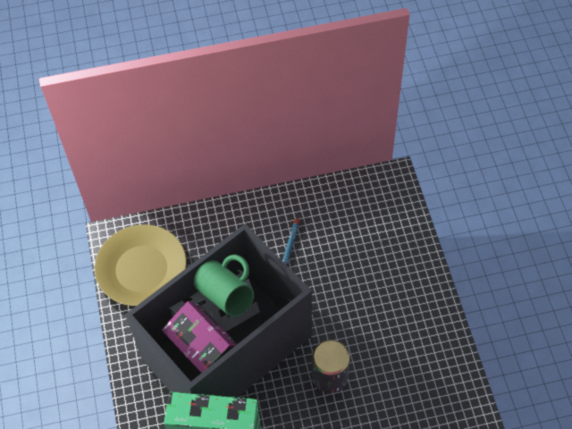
Prompt: how far is the can located at column 330, row 365 from the mug located at column 225, row 286 in real life
Give it in centimeters.
Response: 26

Prompt: how far is the plate located at column 138, row 263 from the box located at column 198, row 336 in real life
Give it in centimeters.
Response: 37

Prompt: how far is pixel column 256, row 173 from pixel column 277, row 271 in real life
Give it in centimeters.
Response: 56

Prompt: how far is pixel column 212, row 428 from pixel column 213, row 283 in real life
Give it in centimeters.
Response: 28

Prompt: how far is pixel column 115, row 233 from pixel column 74, row 82 in real life
Give it in centimeters.
Response: 36

Prompt: Can you tell if the mug located at column 225, row 286 is more than 500cm away from the camera? Reply YES or NO.
Response: NO

Prompt: Given the box located at column 198, row 336 and the plate located at column 138, row 263, return the one closer to the camera.
Response: box

Prompt: How far does the can located at column 330, row 365 lie from the point of view of this shot in centimeters?
Response: 204

